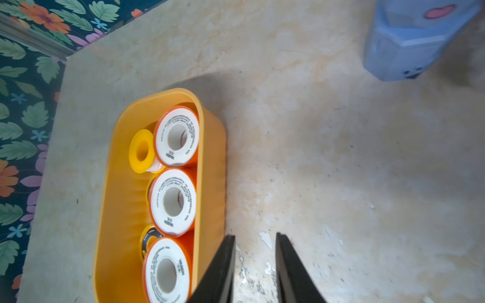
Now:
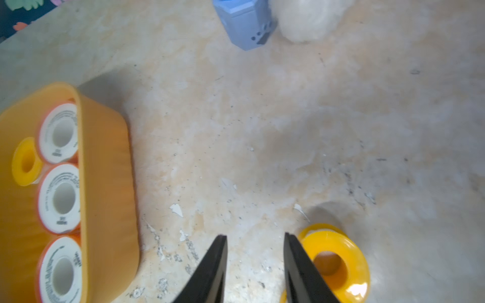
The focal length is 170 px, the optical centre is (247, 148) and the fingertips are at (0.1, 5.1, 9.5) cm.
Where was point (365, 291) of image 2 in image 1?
out of view
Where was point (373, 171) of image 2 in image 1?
out of view
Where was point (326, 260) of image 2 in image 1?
out of view
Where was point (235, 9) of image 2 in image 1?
[411, 42]
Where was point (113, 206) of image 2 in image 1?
[214, 223]
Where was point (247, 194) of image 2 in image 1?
[356, 256]
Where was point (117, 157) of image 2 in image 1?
[218, 170]
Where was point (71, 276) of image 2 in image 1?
[174, 279]
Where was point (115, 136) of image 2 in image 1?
[220, 150]
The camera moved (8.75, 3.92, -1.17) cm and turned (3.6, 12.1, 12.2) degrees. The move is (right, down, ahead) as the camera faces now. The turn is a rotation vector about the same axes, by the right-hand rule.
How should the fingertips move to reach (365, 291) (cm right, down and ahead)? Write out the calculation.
Same point in image 1: out of view, so can't triangulate
Estimated depth ~ 12.7 cm
Right of the camera ~ 8.8 cm
Down from the camera ~ 10.0 cm
From the fingertips = (right, down, depth) - fingertips = (8.8, 10.0, 12.7) - (0.1, 5.1, 9.5) = (8.7, 4.9, 3.2) cm
Between the fingers? no
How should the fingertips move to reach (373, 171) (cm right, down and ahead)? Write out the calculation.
Same point in image 1: out of view, so can't triangulate
Estimated depth ~ 16.1 cm
Right of the camera ~ 11.9 cm
Down from the camera ~ 2.0 cm
From the fingertips = (right, down, depth) - fingertips = (11.9, 2.0, 16.1) - (0.1, 5.1, 9.5) = (11.8, -3.1, 6.6) cm
Between the fingers? no
